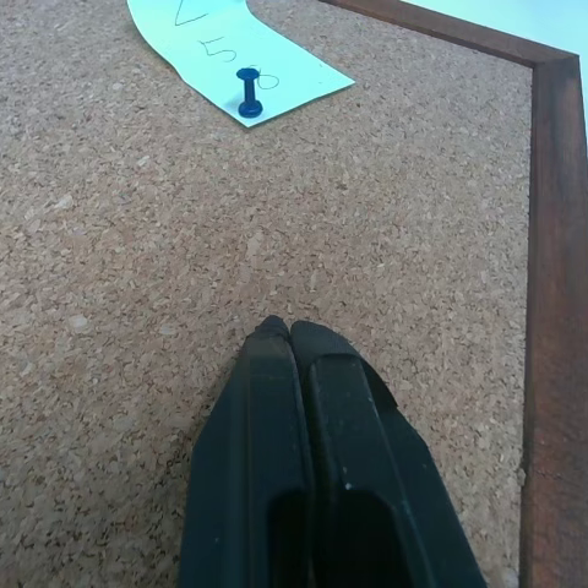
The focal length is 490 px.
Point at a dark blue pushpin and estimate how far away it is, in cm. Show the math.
Location: (248, 97)
Opposite edges: (249, 67), (250, 118)
Apparent size = sqrt((250 - 249)^2 + (118 - 67)^2) = 51 px
Actual size: about 1.4 cm
Distance = focal length * actual size / apparent size = 490 * 1.4 / 51 = 13.5 cm
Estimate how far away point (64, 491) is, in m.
0.084
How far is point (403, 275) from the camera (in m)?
0.122
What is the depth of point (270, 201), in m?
0.131
